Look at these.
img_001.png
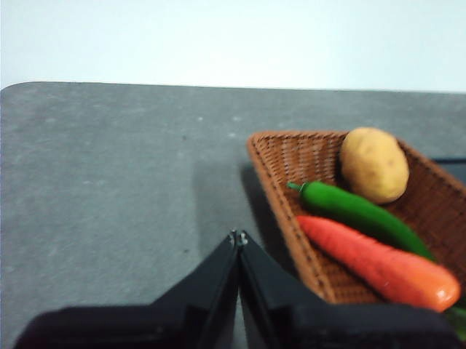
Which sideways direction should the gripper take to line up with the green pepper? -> Right
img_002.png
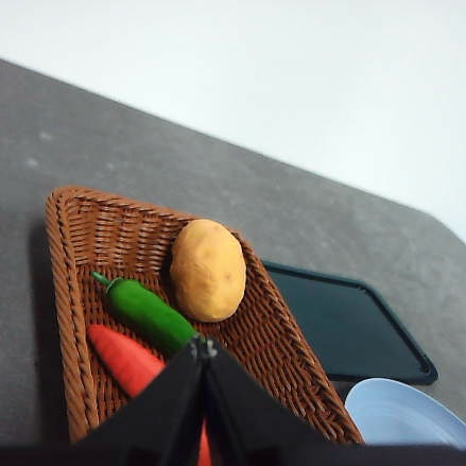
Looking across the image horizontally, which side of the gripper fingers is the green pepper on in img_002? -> Left
